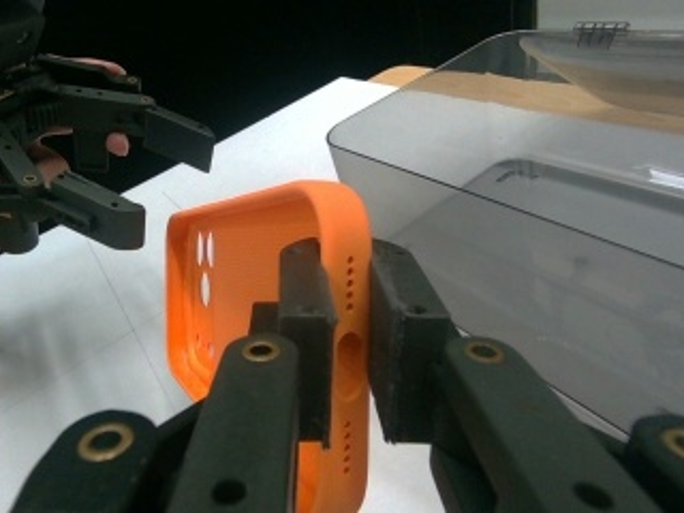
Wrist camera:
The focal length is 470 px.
Camera distance of the spot at pixel (535, 127) (cm)?
38.9 cm
Tell me how far into the scene the spot at pixel (593, 300) sits, measured from the camera. Answer in cm.
17.6 cm
Tell me the depth offset from the spot at pixel (372, 283) to the spot at pixel (118, 127). Answer in cm.
14.0 cm
